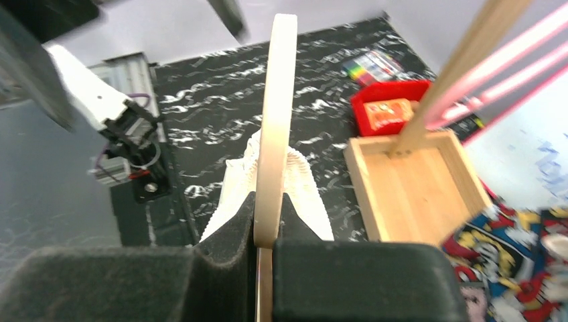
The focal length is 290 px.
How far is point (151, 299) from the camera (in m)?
0.030
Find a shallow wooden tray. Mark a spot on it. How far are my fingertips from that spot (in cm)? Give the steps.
Where the fingertips would meet: pixel (269, 198), depth ≈ 14.9 cm
Shallow wooden tray: pixel (420, 194), depth ≈ 59.6 cm
Forward = object depth - fingertip depth = 59.6 - 14.9 = 44.7 cm
Right of the fingertips ≈ 28.9 cm
Down from the fingertips ≈ 4.5 cm
Straight-line distance = √(forward² + right² + down²) = √(44.7² + 28.9² + 4.5²) = 53.4 cm
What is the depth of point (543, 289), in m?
0.340
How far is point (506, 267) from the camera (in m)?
0.497
